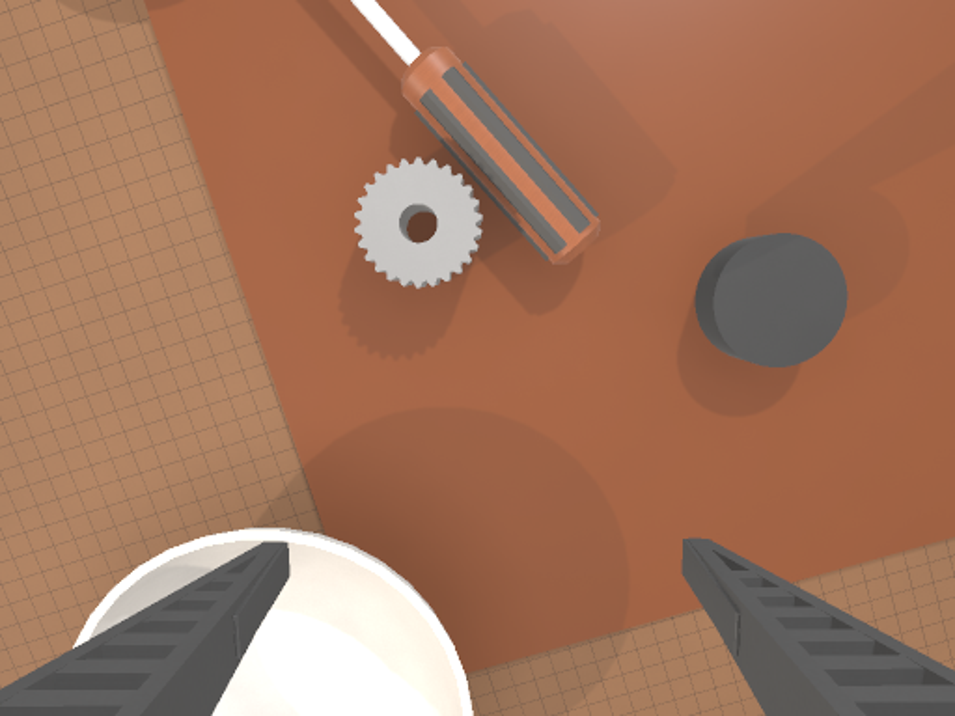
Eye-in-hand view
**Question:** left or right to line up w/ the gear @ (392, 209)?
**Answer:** left

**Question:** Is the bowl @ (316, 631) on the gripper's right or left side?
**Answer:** left

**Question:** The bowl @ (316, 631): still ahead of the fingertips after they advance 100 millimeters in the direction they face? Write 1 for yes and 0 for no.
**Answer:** 0

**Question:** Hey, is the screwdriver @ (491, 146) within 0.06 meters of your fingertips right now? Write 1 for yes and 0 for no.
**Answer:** 0

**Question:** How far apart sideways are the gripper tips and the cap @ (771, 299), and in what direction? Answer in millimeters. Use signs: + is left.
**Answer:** -92

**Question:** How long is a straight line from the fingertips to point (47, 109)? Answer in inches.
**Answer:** 8.3

